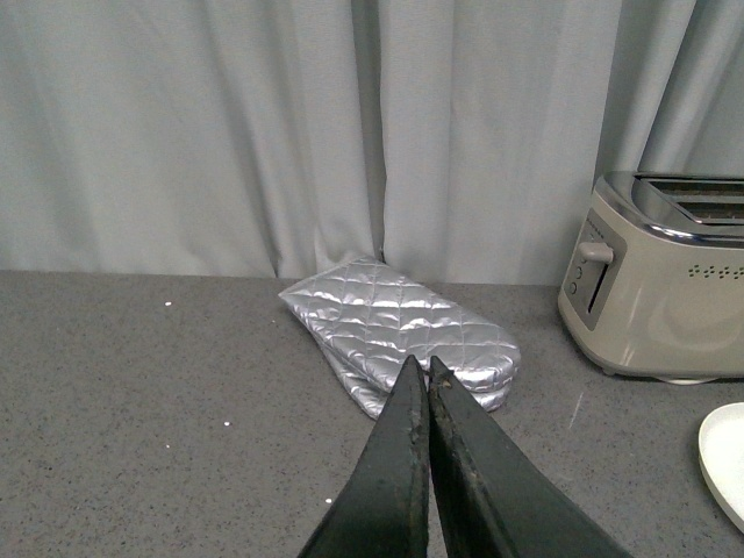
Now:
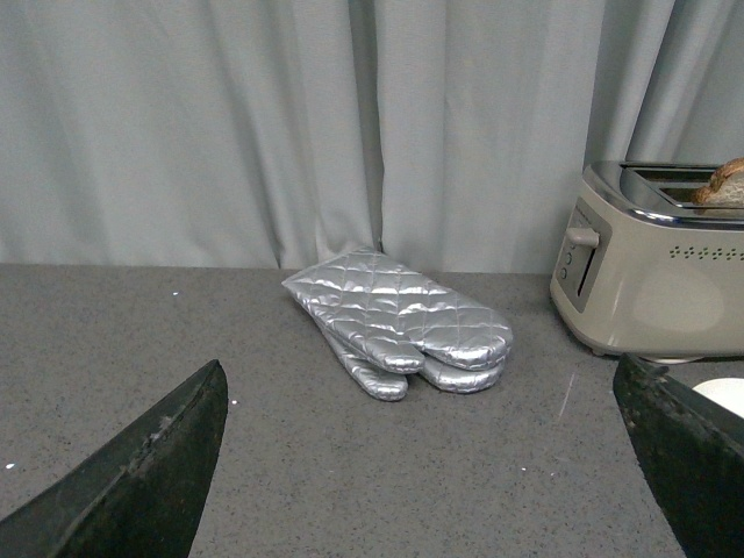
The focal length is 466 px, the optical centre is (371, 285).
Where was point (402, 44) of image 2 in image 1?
[407, 47]
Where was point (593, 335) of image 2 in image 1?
[604, 354]
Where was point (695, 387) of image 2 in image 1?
[712, 412]
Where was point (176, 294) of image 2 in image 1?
[168, 305]
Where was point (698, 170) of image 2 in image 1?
[716, 181]
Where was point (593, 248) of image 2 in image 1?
[606, 264]
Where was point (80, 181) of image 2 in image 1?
[69, 186]
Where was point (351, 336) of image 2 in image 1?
[351, 354]
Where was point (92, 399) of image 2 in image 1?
[77, 419]
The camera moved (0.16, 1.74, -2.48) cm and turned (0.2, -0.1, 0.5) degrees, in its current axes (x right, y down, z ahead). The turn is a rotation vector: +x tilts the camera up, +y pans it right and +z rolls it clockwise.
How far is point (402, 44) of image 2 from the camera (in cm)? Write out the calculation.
Same point in image 1: (407, 47)
Lens distortion: small
Without the rotation = (407, 47) rotated by (-0.2, 0.1, -0.5) degrees = (406, 49)
Parallax in y = 49 - 44 = 5 px, too small to triangulate
Depth ≈ 50.7 cm
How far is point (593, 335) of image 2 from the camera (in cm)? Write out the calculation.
Same point in image 1: (604, 354)
Lens distortion: small
Without the rotation = (604, 354) rotated by (-0.2, 0.1, -0.5) degrees = (606, 354)
Parallax in y = 354 - 335 = 19 px
Pixels from centre = 354 - 285 = 69 px
Depth = (focal length × move down - pixels from centre × move ahead) / parallax = (466 × 1.74 - 69 × (-2.48)) / 19 = (810.84 - (-171.12)) / 19 = 981.96 / 19 = 51.7 cm
